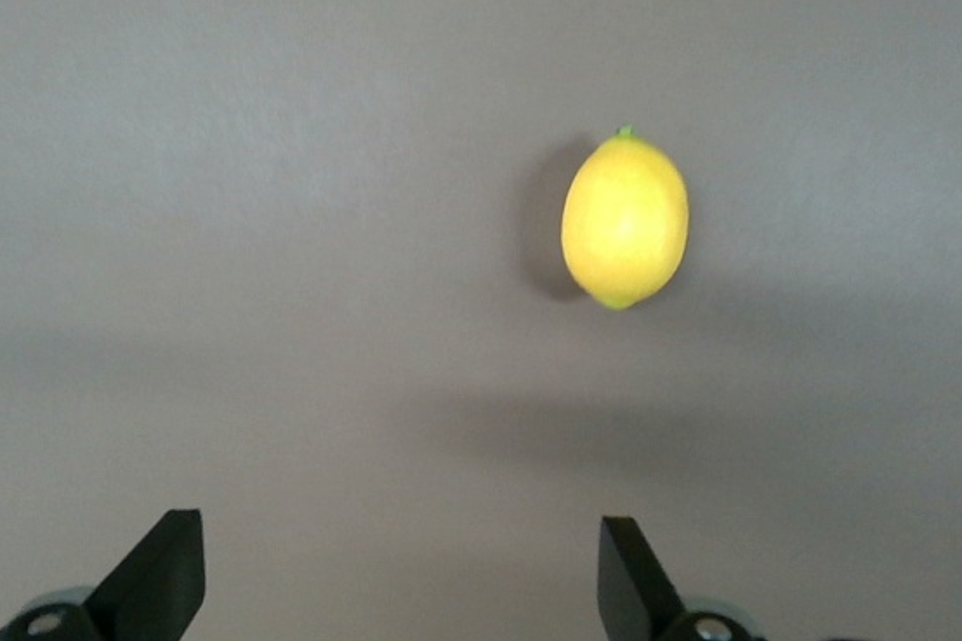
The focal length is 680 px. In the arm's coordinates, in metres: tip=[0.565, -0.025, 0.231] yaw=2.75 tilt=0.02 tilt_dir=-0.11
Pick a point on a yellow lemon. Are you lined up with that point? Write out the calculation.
Yellow lemon: pixel (625, 221)
Going straight down, the gripper lands at: (436, 364)
Offset right in the image ≈ 0.098 m
Offset up in the image ≈ 0.079 m
Image right, in the arm's axes = (cos(yaw), sin(yaw)) = (cos(2.75), sin(2.75)) = (-0.924, 0.382)
Image up, in the arm's axes = (-sin(yaw), cos(yaw)) = (-0.382, -0.924)
Move = offset right × image right + offset up × image up = 0.098 × (-0.924, 0.382) + 0.079 × (-0.382, -0.924) = (-0.121, -0.036) m
New position = tip + move = (0.565, -0.025) + (-0.121, -0.036) = (0.444, -0.061) m
Length of the move = √((-0.121)² + (-0.036)²) = 0.126 m
Lined up (within 0.02 m)? 0.126 ≥ 0.02, so no
